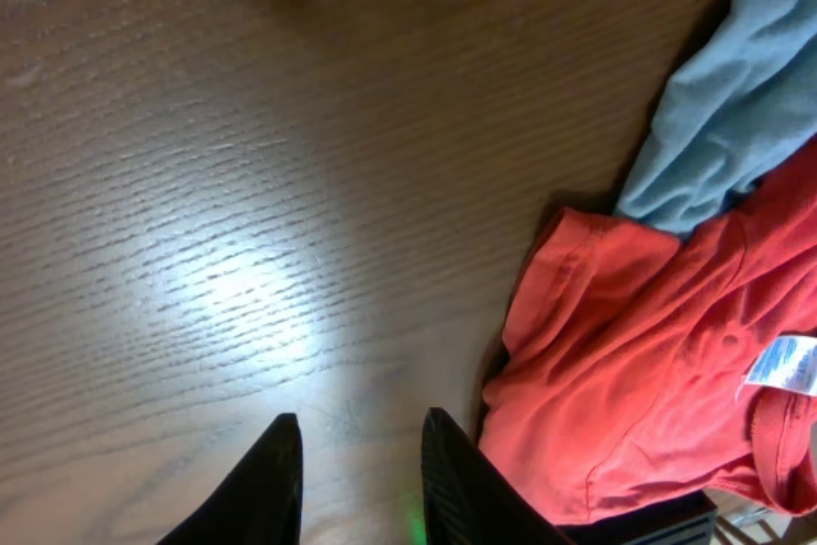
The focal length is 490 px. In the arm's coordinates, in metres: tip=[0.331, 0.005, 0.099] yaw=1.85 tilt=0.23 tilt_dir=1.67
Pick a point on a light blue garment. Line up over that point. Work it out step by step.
Light blue garment: at (754, 93)
Where the gripper would land: (295, 234)
Offset right in the picture ~ 0.182 m
Offset up in the picture ~ 0.049 m
Picture right, in the arm's axes = (cos(yaw), sin(yaw)) = (cos(1.85), sin(1.85)) = (-0.276, 0.961)
Picture up, in the arm's axes = (-sin(yaw), cos(yaw)) = (-0.961, -0.276)
Move = offset right * picture right + offset up * picture up = 0.182 * (-0.276, 0.961) + 0.049 * (-0.961, -0.276) = (-0.097, 0.161) m
New position = tip + move = (0.331, 0.005) + (-0.097, 0.161) = (0.234, 0.166) m
Length of the move = sqrt((-0.097)**2 + 0.161**2) = 0.188 m
Already lined up (within 0.02 m)? 0.188 >= 0.02, so no
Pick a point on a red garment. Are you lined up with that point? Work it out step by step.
Red garment: at (646, 317)
Where the gripper would land: (295, 234)
Offset right in the picture ~ 0.146 m
Offset up in the picture ~ -0.041 m
Picture right, in the arm's axes = (cos(yaw), sin(yaw)) = (cos(1.85), sin(1.85)) = (-0.276, 0.961)
Picture up, in the arm's axes = (-sin(yaw), cos(yaw)) = (-0.961, -0.276)
Move = offset right * picture right + offset up * picture up = 0.146 * (-0.276, 0.961) + (-0.041) * (-0.961, -0.276) = (-0.001, 0.152) m
New position = tip + move = (0.331, 0.005) + (-0.001, 0.152) = (0.330, 0.157) m
Length of the move = sqrt((-0.001)**2 + 0.152**2) = 0.152 m
Lined up (within 0.02 m)? 0.152 >= 0.02, so no
